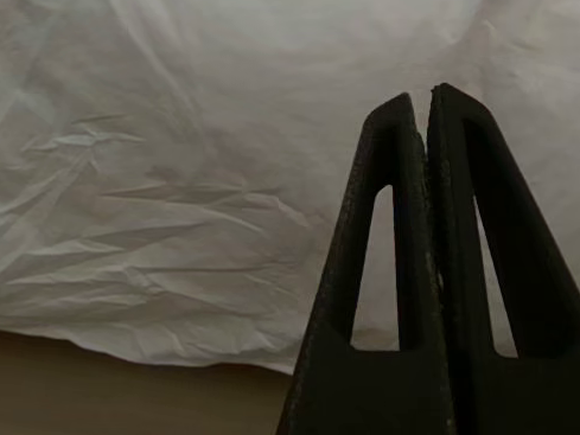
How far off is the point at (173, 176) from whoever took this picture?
55.5 cm from the camera.

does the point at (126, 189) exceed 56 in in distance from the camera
No.

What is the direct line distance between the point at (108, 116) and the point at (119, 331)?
Roughly 21.1 cm in a straight line.

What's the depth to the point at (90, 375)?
Around 92.4 cm.

